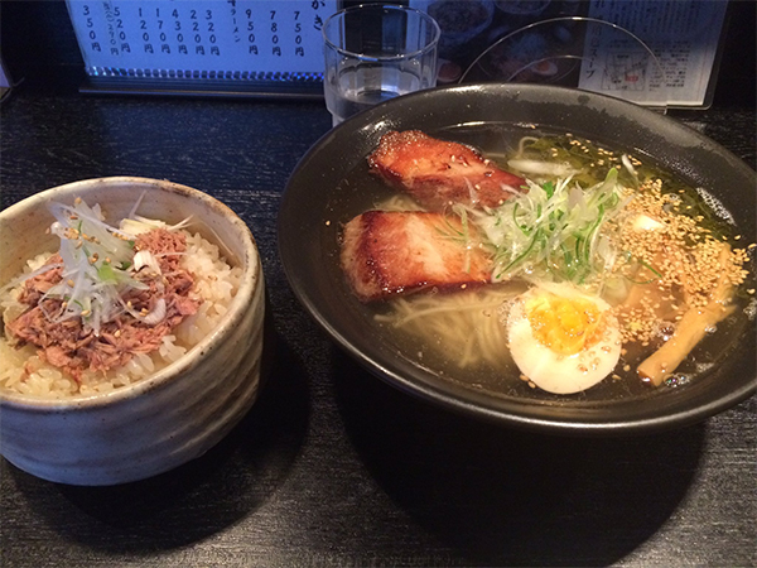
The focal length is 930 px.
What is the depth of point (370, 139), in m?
0.440
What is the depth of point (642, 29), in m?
0.545
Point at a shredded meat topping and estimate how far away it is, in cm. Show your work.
Location: (120, 330)
Edge pixels: (19, 345), (193, 279)
Span in pixels = √((193 − 19)² + (345 − 279)²) = 186 px
Actual span ≈ 7.2 cm
Depth = focal length × actual span / span in pixels = 930 × 7.2 / 186 = 36.0 cm
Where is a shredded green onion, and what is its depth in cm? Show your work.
Location: (553, 230)
Edge pixels: (490, 248), (627, 201)
Span in pixels = √((627 − 490)² + (248 − 201)²) = 145 px
Actual span ≈ 6.4 cm
Depth = focal length × actual span / span in pixels = 930 × 6.4 / 145 = 41.0 cm
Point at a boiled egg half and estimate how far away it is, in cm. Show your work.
Location: (563, 337)
Edge pixels: (512, 306), (612, 369)
Span in pixels = √((612 − 512)² + (369 − 306)²) = 118 px
Actual span ≈ 4.8 cm
Depth = focal length × actual span / span in pixels = 930 × 4.8 / 118 = 37.8 cm
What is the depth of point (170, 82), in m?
0.589
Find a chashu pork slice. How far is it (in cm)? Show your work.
Location: (440, 172)
Edge pixels: (372, 153), (522, 191)
Span in pixels = √((522 − 372)² + (191 − 153)²) = 155 px
Actual span ≈ 7.3 cm
Depth = focal length × actual span / span in pixels = 930 × 7.3 / 155 = 43.8 cm
